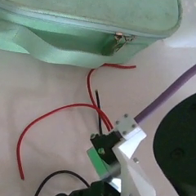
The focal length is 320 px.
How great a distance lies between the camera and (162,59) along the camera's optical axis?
19.72 inches

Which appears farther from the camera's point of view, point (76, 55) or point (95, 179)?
point (95, 179)

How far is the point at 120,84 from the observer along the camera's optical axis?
444 mm

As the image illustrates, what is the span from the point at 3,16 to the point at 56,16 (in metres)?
0.050

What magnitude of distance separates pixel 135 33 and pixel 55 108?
12.1 cm

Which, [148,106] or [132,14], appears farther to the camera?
[148,106]

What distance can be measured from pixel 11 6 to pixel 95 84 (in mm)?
167

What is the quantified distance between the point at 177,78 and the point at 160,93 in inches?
1.23

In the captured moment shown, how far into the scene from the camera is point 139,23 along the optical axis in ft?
1.204

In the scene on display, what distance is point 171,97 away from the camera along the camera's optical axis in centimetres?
48.7

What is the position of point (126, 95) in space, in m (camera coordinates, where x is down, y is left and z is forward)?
(-0.002, -0.037, 0.444)

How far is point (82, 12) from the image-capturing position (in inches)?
12.98

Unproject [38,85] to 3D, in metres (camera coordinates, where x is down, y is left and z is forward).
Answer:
(-0.015, 0.070, 0.377)

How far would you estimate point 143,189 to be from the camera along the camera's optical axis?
0.799ft

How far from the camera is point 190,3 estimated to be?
1.376ft

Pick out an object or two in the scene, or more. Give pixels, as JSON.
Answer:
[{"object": "loose red wire", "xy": [48, 113]}]

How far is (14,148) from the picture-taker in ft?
1.104

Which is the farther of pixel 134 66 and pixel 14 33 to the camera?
pixel 134 66
